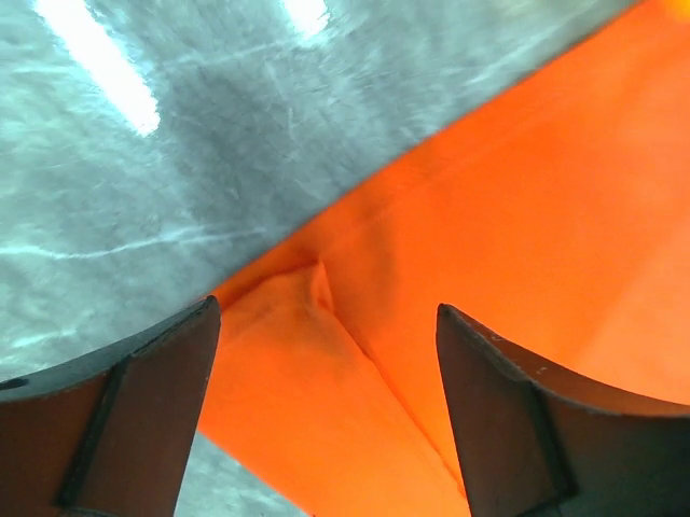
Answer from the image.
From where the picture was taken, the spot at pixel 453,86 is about 6.7 inches away.
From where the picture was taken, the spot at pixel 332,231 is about 7.5 inches away.
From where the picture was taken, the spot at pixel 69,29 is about 5.3 inches away.
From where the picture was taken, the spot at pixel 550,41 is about 6.7 inches away.
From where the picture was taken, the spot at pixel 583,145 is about 7.7 inches away.
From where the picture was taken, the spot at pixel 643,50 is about 7.0 inches away.
